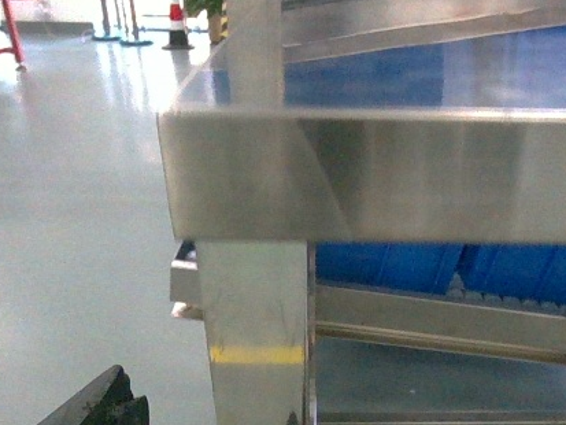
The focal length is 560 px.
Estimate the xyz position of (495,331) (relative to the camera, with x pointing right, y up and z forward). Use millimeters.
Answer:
(366, -205, 922)

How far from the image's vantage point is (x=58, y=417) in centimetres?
8.3

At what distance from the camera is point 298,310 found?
7.83 inches

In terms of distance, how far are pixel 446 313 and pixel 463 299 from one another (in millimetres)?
42

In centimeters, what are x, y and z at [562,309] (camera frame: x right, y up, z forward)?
(50.0, -17.2, 94.8)

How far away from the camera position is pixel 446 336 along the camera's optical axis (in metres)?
0.932

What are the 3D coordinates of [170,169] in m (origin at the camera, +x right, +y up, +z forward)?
(-0.034, 0.013, 0.171)

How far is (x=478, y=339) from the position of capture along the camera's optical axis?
932 mm

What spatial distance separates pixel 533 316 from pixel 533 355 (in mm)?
91

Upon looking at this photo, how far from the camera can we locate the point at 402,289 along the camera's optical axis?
0.958 m

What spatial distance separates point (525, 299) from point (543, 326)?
68 millimetres

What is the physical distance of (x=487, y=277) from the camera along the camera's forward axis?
94.6 cm

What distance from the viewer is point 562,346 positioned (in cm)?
93.0

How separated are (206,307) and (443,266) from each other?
79.6 centimetres

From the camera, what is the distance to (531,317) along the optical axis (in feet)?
2.965

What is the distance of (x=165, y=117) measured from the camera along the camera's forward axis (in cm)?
16.8
